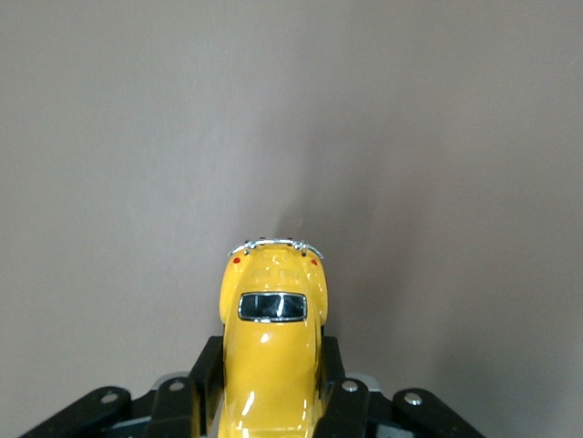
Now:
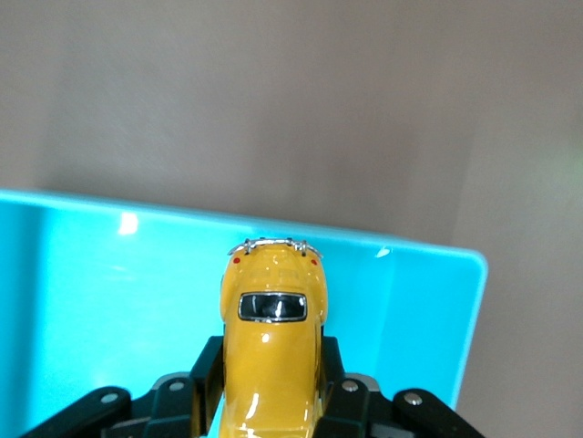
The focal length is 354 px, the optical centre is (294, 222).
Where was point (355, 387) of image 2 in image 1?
on the gripper
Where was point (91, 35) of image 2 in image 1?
hidden
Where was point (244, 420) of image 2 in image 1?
moved
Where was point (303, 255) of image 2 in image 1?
moved
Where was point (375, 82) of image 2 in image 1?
[547, 344]
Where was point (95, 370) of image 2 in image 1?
out of view
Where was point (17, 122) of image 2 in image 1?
hidden
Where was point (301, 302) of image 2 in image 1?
moved
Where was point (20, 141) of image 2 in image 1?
hidden
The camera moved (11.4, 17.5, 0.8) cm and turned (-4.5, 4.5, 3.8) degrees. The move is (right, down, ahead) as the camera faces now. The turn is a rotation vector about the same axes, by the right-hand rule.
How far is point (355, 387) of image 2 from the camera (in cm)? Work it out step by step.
Same point in image 1: it moves with the camera, so can't triangulate
Depth ≈ 11.6 cm
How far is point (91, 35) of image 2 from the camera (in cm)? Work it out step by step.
Same point in image 1: hidden, so can't triangulate
Depth ≈ 24.7 cm
